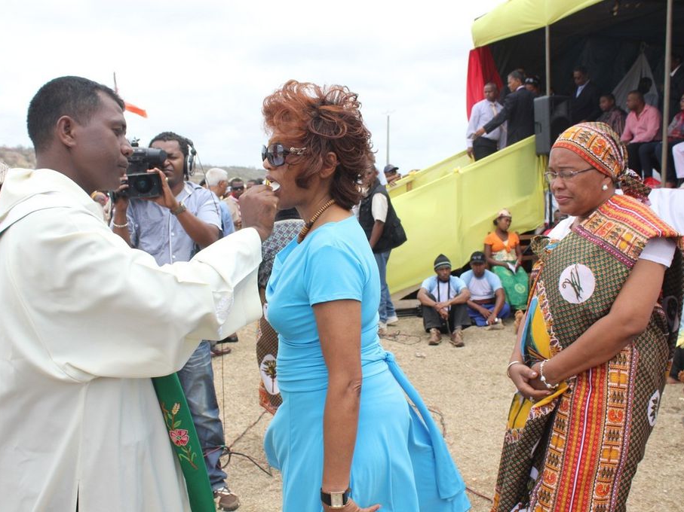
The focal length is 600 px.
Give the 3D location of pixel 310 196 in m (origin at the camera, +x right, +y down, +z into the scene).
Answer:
(-0.10, -0.19, 1.90)

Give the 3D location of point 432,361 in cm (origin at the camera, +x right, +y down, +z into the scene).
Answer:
(104, 121, 696)

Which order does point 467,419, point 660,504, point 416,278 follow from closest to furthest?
point 660,504 < point 467,419 < point 416,278

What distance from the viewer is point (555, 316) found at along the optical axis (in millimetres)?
2348

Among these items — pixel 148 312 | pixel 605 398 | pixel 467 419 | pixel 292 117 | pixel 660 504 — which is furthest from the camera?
pixel 467 419

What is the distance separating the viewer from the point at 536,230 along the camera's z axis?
10.3 metres

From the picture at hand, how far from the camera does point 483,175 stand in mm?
10025

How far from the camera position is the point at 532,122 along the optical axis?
34.6 feet

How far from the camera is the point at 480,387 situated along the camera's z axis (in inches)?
234

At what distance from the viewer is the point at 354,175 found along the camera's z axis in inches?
76.0

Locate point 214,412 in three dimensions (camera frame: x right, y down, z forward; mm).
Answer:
(-757, 933, 3582)

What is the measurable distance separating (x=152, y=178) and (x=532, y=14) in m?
8.91

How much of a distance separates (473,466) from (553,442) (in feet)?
6.52

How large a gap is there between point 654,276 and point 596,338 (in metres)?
0.31

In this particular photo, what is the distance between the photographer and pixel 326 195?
191cm

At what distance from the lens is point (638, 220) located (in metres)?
2.25

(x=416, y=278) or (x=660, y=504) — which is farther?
(x=416, y=278)

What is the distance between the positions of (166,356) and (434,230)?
8332 mm

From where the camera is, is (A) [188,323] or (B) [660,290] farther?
(B) [660,290]

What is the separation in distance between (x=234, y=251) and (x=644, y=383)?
1.63m

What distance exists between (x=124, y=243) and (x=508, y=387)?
500cm

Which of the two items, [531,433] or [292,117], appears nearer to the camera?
[292,117]

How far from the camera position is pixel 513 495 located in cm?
249
